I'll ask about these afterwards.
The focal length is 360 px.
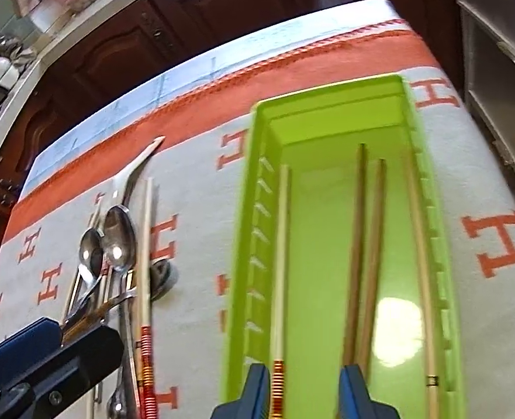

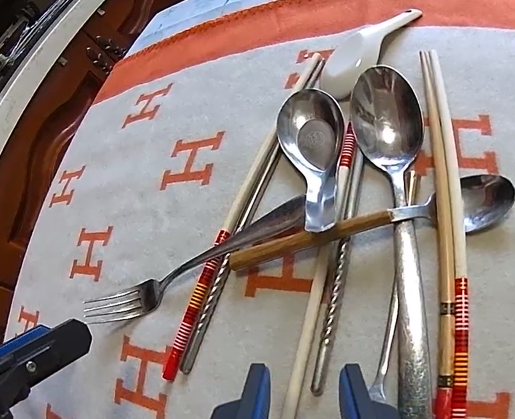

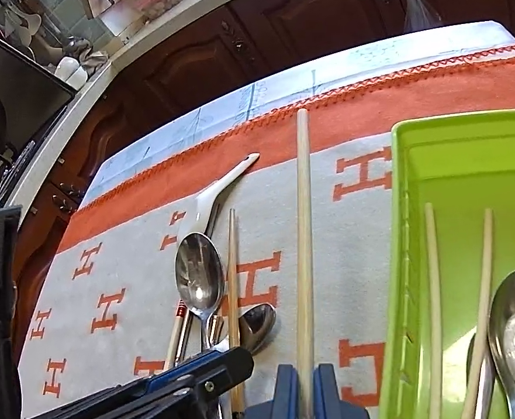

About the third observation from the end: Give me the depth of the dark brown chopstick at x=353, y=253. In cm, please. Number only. 21.9
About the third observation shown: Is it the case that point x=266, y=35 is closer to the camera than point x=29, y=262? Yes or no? no
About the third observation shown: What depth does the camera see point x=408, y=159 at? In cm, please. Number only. 20.9
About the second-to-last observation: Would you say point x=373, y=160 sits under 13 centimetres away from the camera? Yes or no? no
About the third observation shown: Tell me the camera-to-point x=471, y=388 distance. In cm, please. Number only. 12.7
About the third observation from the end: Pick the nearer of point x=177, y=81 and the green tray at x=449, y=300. green tray at x=449, y=300
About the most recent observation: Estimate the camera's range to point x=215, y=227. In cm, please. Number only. 30.9
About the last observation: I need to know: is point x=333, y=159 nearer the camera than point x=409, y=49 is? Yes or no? yes
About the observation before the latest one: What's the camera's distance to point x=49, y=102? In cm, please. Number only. 45.6
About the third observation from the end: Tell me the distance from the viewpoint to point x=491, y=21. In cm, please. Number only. 59.6
